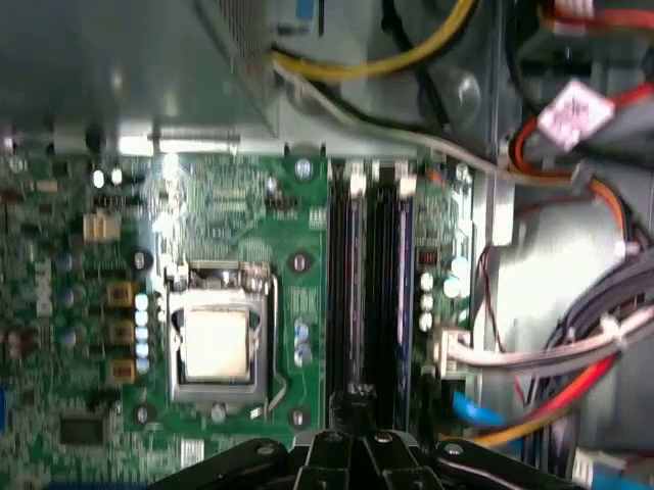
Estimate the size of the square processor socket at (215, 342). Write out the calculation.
Physical span ~ 3.4 cm
Edges: (215, 309), (215, 380)
Apparent span = 380 - 309 = 71 px
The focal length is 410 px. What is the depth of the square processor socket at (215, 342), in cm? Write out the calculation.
Depth = focal length * physical span / apparent span = 410 * 3.4 / 71 = 19.6 cm
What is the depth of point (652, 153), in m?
0.122
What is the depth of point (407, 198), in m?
0.170
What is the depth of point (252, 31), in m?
0.129
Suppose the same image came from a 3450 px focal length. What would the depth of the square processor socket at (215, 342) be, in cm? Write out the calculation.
Depth = focal length * physical span / apparent span = 3450 * 3.4 / 71 = 165.2 cm
